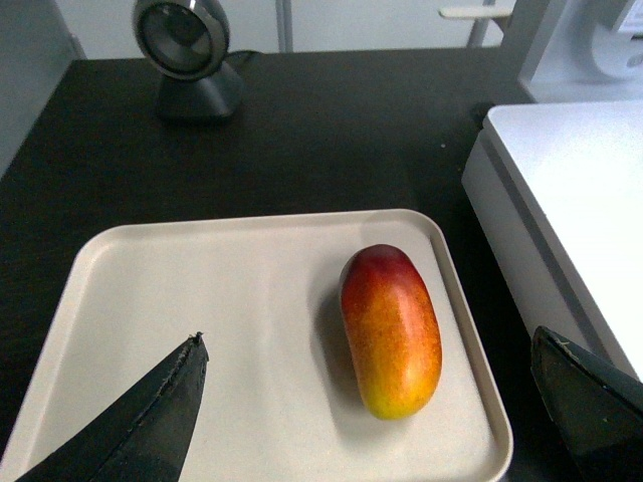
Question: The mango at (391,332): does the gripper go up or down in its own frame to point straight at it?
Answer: down

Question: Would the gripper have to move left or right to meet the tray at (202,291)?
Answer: left

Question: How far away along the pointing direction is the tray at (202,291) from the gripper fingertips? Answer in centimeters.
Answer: 18.6 cm

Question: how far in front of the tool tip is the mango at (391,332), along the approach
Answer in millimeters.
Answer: 103 mm

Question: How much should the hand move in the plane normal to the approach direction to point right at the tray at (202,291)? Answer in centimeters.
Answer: 11.0 cm left, 12.3 cm down

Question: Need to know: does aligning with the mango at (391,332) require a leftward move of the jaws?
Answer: no

